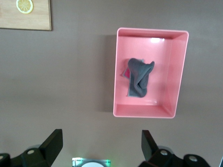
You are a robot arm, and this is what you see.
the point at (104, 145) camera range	66.6 cm
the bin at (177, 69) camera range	50.8 cm
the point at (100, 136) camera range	65.2 cm
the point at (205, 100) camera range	61.3 cm
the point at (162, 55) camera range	56.4 cm
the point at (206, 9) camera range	52.0 cm
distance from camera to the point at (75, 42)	54.4 cm
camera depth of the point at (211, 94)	60.6 cm
